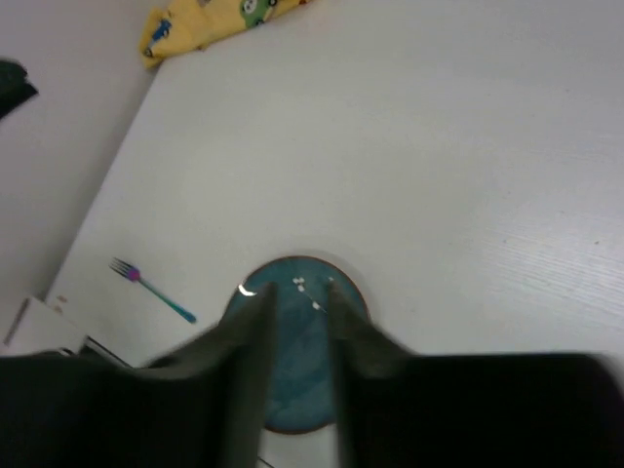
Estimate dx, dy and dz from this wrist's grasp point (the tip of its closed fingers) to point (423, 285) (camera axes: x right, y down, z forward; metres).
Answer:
(0.135, 0.038, 0.306)

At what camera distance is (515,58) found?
1.624 feet

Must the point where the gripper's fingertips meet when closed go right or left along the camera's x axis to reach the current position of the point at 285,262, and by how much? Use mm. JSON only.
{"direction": "left", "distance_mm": 33}

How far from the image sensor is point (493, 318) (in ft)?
1.36

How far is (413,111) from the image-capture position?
1.739ft

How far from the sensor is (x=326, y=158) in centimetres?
56.5

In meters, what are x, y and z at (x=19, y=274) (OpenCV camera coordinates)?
(-0.554, 0.071, 0.718)

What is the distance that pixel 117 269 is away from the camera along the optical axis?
0.67 meters

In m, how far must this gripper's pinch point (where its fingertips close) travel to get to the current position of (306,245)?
0.39

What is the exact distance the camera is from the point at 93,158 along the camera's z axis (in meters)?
0.76

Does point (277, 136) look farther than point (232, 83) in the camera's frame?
No

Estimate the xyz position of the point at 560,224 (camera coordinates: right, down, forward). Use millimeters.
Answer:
(268, -13, 416)

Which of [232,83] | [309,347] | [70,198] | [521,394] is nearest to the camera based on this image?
[521,394]

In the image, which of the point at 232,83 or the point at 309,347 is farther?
the point at 232,83

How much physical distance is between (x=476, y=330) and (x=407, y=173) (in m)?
0.21

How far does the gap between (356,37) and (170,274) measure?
485mm

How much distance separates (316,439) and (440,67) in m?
0.51

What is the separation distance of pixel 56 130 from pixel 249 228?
1.403ft

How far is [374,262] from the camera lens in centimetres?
48.8

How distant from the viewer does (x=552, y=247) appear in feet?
1.35

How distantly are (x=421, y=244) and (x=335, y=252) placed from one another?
0.366 ft

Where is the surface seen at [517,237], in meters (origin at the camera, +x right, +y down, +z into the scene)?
(0.228, 0.001, 0.430)

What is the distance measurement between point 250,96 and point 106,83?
1.002 ft

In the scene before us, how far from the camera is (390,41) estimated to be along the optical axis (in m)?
0.58

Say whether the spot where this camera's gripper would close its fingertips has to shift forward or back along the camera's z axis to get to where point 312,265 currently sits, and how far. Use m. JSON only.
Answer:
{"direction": "forward", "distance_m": 0.347}

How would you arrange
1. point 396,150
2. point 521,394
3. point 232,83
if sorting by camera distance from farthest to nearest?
point 232,83
point 396,150
point 521,394

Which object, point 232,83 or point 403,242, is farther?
point 232,83
